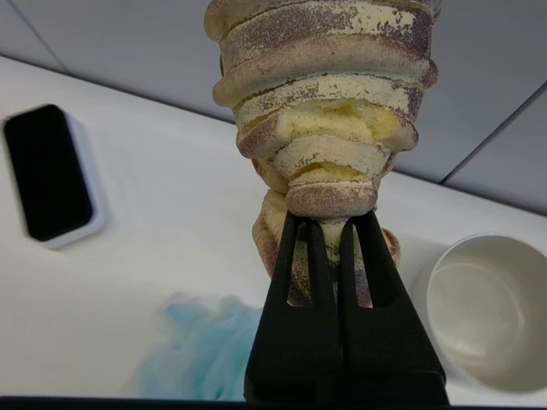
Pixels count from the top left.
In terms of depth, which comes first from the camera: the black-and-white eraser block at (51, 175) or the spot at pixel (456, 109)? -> The spot at pixel (456, 109) is in front.
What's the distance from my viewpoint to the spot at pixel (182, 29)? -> I'd say 0.304 meters.
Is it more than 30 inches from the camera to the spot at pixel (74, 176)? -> no
